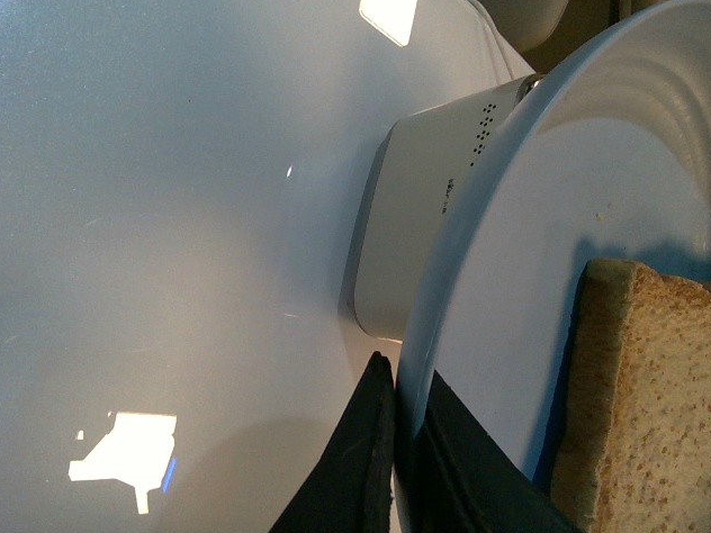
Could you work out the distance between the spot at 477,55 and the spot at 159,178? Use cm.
45.4 cm

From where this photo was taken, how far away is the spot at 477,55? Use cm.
59.8 cm

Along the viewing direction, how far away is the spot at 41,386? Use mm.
298 mm

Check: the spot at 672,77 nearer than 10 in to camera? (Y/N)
Y

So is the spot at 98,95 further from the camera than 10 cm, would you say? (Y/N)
Y

